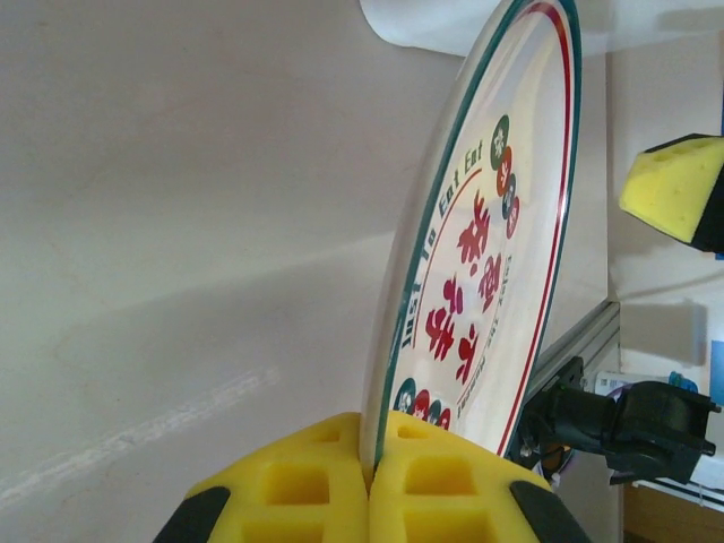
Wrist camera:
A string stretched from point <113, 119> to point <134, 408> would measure 118mm.
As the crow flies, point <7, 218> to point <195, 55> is 101mm.
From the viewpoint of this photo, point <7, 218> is 151mm away.
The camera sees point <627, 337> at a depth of 747mm.
